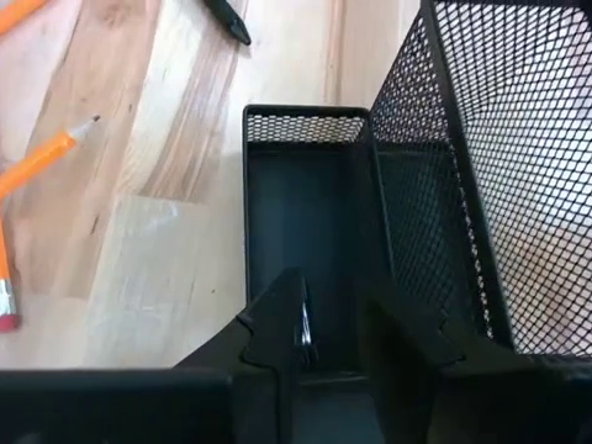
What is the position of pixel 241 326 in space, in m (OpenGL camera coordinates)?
(-0.010, -0.018, -0.071)

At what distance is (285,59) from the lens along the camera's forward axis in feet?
0.708

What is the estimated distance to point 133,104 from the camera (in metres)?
0.197

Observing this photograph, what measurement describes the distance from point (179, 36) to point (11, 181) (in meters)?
0.110

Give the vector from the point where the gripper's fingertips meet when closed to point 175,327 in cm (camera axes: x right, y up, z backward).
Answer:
(-6.2, -2.7, -6.0)

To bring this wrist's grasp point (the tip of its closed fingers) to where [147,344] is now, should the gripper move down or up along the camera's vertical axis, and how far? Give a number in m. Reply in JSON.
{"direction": "down", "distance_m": 0.033}

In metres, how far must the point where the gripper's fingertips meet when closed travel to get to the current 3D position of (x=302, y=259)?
0.073

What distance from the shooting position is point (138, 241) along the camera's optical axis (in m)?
0.178

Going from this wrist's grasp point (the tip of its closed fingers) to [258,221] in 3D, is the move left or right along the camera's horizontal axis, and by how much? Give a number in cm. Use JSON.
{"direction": "left", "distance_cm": 2.8}

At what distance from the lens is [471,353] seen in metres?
0.063

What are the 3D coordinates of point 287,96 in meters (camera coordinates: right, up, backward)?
(-0.004, 0.065, -0.209)

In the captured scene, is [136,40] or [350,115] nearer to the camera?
[350,115]

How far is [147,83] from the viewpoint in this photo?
0.201 metres

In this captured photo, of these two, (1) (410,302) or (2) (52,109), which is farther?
(2) (52,109)

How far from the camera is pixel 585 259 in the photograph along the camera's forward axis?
20.3cm

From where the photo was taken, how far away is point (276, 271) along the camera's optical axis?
17.9 centimetres

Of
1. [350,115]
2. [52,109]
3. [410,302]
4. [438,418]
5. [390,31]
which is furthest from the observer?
[390,31]

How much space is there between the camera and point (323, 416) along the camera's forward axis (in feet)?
0.543

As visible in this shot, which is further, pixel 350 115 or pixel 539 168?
pixel 539 168

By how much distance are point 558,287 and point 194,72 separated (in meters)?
0.213

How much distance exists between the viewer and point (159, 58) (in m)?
0.206

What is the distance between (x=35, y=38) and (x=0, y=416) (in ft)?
0.740

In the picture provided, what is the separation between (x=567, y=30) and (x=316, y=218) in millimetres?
115

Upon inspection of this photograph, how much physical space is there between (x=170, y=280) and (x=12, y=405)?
0.476 ft

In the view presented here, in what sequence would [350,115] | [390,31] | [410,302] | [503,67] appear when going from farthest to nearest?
[390,31] > [350,115] > [503,67] > [410,302]

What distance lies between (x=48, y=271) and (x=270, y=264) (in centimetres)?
9.4

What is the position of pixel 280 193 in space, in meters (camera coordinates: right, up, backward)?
(-0.007, 0.014, -0.189)
